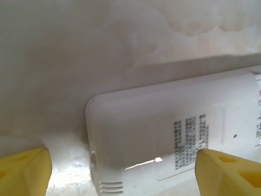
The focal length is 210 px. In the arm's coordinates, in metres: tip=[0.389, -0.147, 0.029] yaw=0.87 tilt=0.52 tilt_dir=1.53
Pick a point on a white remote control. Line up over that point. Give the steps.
White remote control: at (168, 129)
Where the gripper would land: (123, 158)
Error right in the image ≈ 0.020 m
Error up in the image ≈ 0.013 m
Image right, in the arm's axes = (cos(yaw), sin(yaw)) = (cos(0.87), sin(0.87)) = (0.645, 0.764)
Image up, in the arm's axes = (-sin(yaw), cos(yaw)) = (-0.764, 0.645)
Move = error right × image right + error up × image up = 0.020 × (0.645, 0.764) + 0.013 × (-0.764, 0.645) = (0.003, 0.024) m
Goal = tip + move = (0.389, -0.147) + (0.003, 0.024) = (0.392, -0.123) m
Distance to move = √(0.003² + 0.024²) = 0.024 m
Lined up already (within 0.02 m)? 0.024 ≥ 0.02, so no
